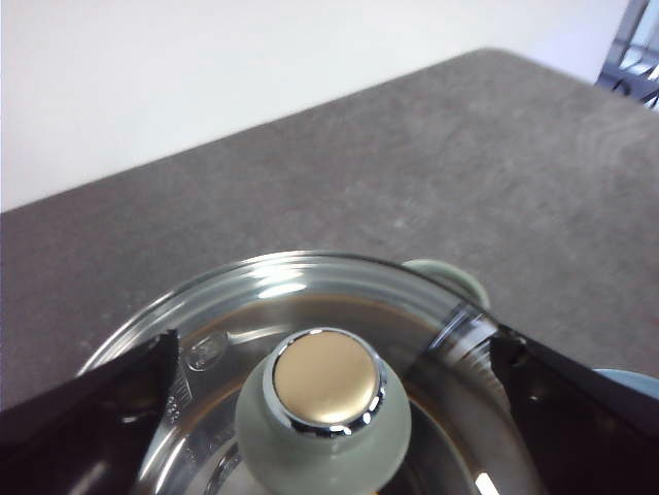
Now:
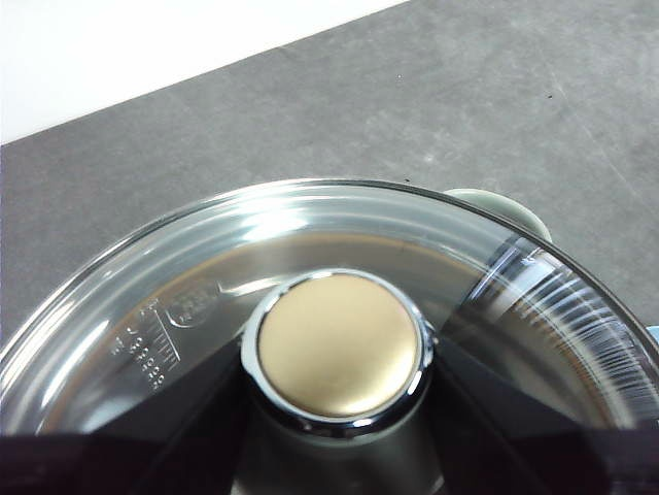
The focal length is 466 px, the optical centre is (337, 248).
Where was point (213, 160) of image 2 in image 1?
[211, 223]
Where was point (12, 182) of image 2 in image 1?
[29, 240]
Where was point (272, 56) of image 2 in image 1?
[263, 130]
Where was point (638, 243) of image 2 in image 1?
[573, 299]
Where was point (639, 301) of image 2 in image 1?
[573, 348]
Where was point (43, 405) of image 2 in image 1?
hidden
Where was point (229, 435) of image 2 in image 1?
on the gripper
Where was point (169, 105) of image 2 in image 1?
[171, 173]
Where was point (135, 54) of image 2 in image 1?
[143, 129]
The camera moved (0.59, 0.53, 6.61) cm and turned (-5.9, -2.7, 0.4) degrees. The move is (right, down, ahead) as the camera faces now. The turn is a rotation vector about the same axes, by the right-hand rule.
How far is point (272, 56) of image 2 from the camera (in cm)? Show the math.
In image 1: (263, 130)
Lens distortion: small
Without the rotation = (263, 130) rotated by (5.9, 2.7, -0.4) degrees = (282, 79)
Shift in y = 79 − 56 = 23 px
Pixels from centre = 79 − 248 = -169 px
Depth = (focal length × move down − pixels from centre × move ahead) / shift = (466 × 0.53 − (-169) × 6.61) / 23 = (246.98 − (-1117.09)) / 23 = 1364.07 / 23 = 59.3 cm
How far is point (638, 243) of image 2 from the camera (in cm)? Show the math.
In image 1: (573, 299)
Lens distortion: small
Without the rotation = (573, 299) rotated by (5.9, 2.7, -0.4) degrees = (600, 250)
Shift in x = 600 − 638 = -38 px
Pixels from centre = 600 − 337 = 263 px
Depth = (focal length × move right − pixels from centre × move ahead) / shift = (466 × 0.59 − 263 × 6.61) / (-38) = (274.94 − 1738.43) / (-38) = -1463.49 / (-38) = 38.5 cm
